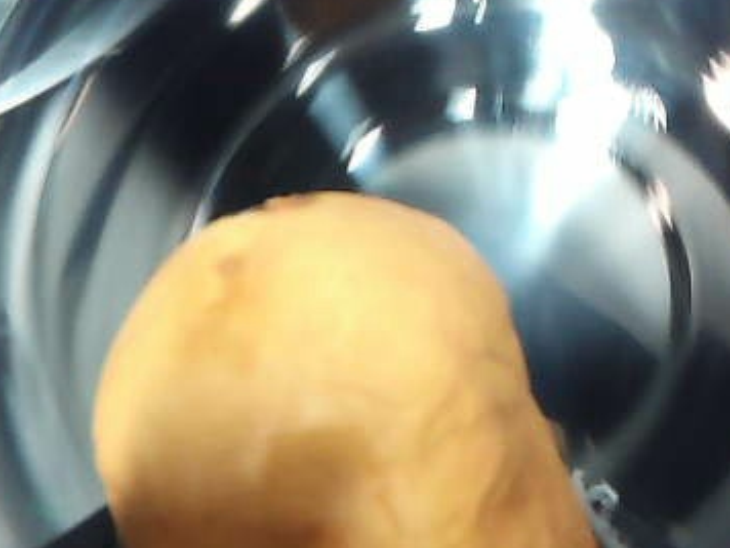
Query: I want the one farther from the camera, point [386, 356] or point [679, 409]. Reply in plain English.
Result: Point [679, 409] is deeper.
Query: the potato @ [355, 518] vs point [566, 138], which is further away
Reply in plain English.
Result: Looks like point [566, 138].
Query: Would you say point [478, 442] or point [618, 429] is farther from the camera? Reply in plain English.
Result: It's point [618, 429].
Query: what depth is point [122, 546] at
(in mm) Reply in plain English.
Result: It's about 104 mm away.
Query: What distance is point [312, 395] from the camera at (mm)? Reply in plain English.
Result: Approximately 91 mm.
